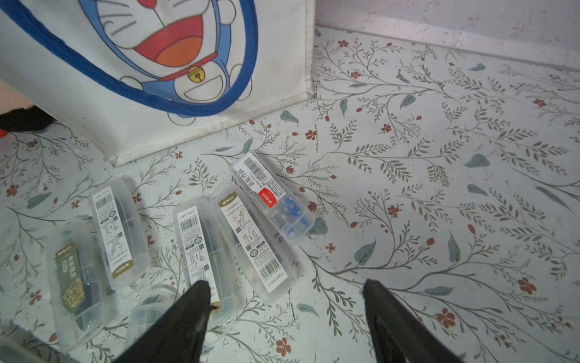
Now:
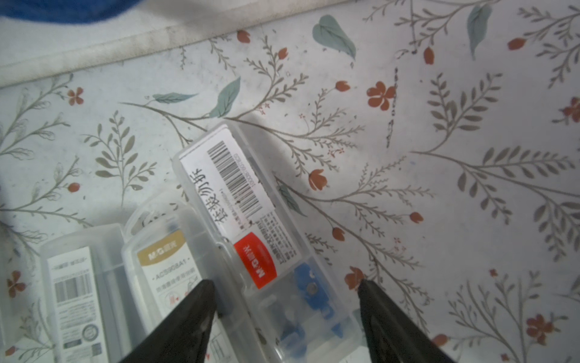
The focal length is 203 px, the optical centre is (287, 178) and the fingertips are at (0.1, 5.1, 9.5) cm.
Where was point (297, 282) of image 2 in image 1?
[285, 203]
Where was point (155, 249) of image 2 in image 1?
[225, 200]
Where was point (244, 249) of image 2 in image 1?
[262, 194]
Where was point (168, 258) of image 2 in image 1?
[231, 202]
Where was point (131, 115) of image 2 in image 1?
[205, 158]
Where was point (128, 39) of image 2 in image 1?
[203, 129]
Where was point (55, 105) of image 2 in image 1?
[169, 160]
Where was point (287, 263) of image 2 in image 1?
[280, 196]
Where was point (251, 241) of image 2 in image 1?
[264, 191]
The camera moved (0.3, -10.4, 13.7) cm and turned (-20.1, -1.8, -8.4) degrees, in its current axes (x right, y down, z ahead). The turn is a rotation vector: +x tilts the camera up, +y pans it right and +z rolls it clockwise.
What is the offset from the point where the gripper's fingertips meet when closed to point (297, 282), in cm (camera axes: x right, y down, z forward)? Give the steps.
In image 1: (285, 203)
Lens distortion: small
With the camera's turn undone = (285, 203) rotated by (20.1, 1.8, 8.4) degrees = (293, 131)
Shift in y = 131 - 282 = -151 px
Pixels from centre = 131 - 178 = -47 px
Depth = (focal length × move down - pixels from centre × move ahead) / shift = (203 × (-10.4) - (-47) × 13.7) / (-151) = (-2111.2 - (-643.9)) / (-151) = -1467.3 / (-151) = 9.7 cm
Right of the camera ≈ 0.5 cm
Down from the camera ≈ 4.7 cm
Offset = (right, down, depth) - fingertips = (0.5, 4.7, 9.7) - (0.1, 5.1, 9.5) = (0.4, -0.4, 0.2) cm
Would the fingertips close on that exact spot? yes
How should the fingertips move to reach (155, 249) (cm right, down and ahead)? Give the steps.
In image 1: (225, 200)
Lens distortion: small
With the camera's turn undone = (225, 200) rotated by (20.1, 1.8, 8.4) degrees = (233, 119)
Shift in y = 119 - 249 = -130 px
Pixels from centre = 119 - 178 = -59 px
Depth = (focal length × move down - pixels from centre × move ahead) / shift = (203 × (-10.4) - (-59) × 13.7) / (-130) = (-2111.2 - (-808.3)) / (-130) = -1302.9 / (-130) = 10.0 cm
Right of the camera ≈ -6.5 cm
Down from the camera ≈ 3.3 cm
Offset = (right, down, depth) - fingertips = (-6.5, 3.3, 10.0) - (0.1, 5.1, 9.5) = (-6.6, -1.8, 0.5) cm
Would the fingertips close on that exact spot? no
